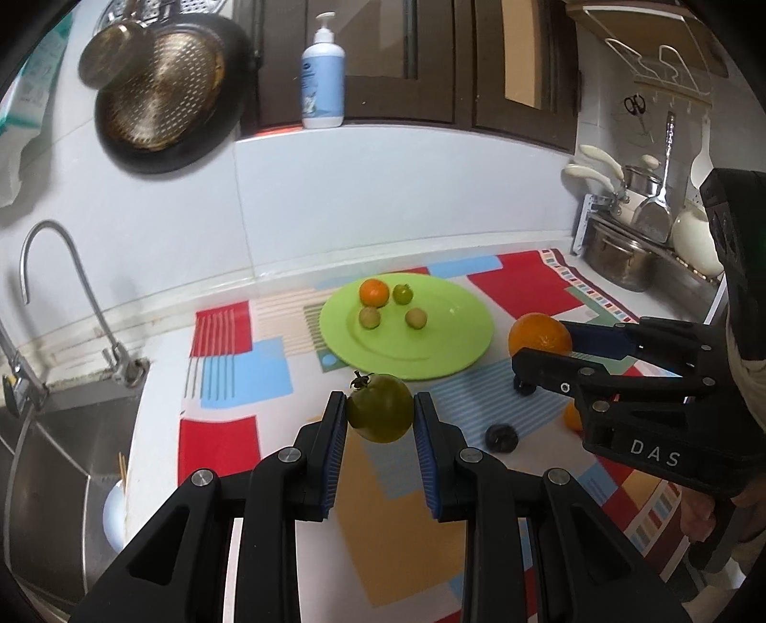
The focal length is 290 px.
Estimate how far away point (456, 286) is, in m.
0.422
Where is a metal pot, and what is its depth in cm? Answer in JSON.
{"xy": [621, 258], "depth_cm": 46.5}
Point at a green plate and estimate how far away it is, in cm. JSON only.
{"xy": [456, 336], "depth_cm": 35.3}
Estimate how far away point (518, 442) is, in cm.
22.1
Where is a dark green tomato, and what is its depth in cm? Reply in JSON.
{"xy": [378, 407], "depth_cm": 10.4}
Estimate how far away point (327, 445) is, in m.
0.080
